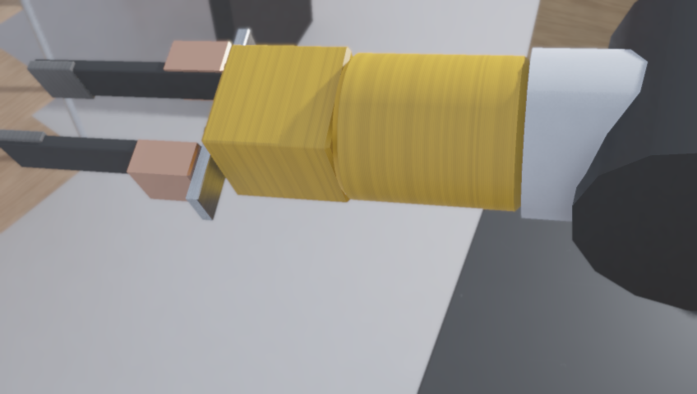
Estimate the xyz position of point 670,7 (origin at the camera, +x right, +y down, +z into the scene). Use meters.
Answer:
(0.124, -0.073, 0.295)

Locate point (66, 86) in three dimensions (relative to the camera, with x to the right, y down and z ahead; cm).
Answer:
(-14.2, -5.6, 38.4)

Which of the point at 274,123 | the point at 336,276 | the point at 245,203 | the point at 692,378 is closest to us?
the point at 274,123

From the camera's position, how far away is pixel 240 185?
1.143 feet

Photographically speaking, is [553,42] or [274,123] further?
[553,42]

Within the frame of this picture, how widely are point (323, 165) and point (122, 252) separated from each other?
1538 mm

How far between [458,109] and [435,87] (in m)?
0.013

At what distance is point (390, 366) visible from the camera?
1581 mm

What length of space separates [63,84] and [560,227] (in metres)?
0.466

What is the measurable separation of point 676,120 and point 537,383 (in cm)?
39.3

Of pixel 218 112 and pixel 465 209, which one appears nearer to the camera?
pixel 218 112

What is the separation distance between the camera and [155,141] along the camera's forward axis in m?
0.338

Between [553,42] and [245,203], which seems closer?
[553,42]

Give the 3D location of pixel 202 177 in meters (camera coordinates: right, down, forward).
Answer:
(-0.062, -0.008, 0.326)

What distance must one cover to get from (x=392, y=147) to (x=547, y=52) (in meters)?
0.072

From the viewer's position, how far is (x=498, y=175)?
0.294m

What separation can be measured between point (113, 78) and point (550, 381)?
1.357ft

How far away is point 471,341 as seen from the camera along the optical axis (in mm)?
627

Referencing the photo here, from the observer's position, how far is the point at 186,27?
7.336 ft

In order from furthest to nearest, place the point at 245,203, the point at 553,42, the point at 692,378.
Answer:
the point at 245,203
the point at 553,42
the point at 692,378

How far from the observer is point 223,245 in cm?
177.0

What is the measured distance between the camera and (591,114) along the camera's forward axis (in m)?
0.278

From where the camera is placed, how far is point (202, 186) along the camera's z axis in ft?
1.067
